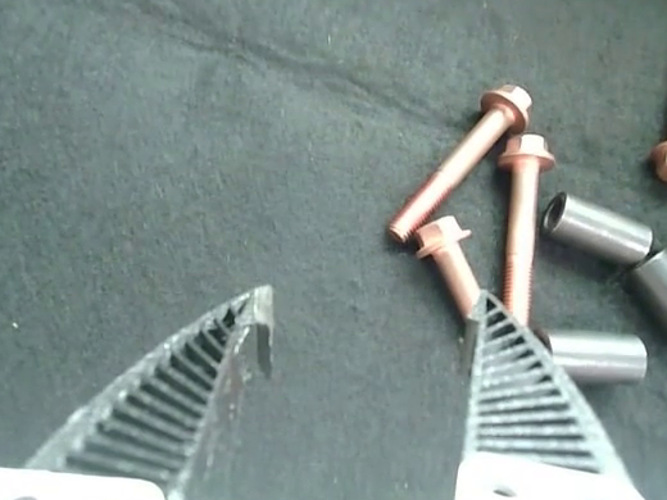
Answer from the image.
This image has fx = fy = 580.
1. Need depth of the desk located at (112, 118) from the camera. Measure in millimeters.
Looks like 214 mm.
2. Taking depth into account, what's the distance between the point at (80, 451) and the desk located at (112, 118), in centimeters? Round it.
I get 16 cm.
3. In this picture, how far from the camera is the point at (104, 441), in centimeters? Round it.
8 cm, roughly.
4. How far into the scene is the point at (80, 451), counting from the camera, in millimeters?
I'd say 82 mm.
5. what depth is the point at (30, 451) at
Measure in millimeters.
About 182 mm.
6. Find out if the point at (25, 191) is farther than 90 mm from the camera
yes
